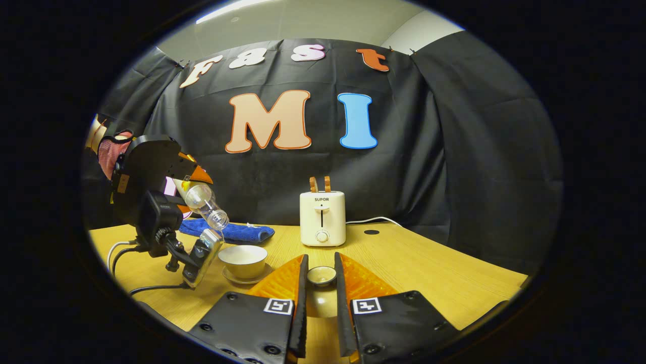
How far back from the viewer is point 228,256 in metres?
0.234

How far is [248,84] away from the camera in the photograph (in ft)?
2.058

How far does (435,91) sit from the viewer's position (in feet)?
2.068

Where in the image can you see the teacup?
(245,260)

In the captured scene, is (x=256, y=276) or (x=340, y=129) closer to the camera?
(x=256, y=276)

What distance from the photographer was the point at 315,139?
70.7 cm

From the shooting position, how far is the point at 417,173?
0.725 meters

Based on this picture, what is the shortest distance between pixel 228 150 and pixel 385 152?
2.463 ft

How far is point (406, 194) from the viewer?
29.42 inches

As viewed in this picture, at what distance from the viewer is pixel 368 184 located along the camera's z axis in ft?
2.426

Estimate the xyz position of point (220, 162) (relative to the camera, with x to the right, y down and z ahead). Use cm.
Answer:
(-51.3, -13.7, 67.8)

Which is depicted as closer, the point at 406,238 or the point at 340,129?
the point at 406,238

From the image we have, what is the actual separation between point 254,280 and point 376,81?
1.073 m

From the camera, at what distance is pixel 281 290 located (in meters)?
0.082

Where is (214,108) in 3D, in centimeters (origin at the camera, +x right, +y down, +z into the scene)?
(-58.8, -47.1, 62.7)

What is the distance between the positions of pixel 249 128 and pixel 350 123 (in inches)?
18.80

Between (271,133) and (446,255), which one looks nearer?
(446,255)

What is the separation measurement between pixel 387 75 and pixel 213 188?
123.6 cm
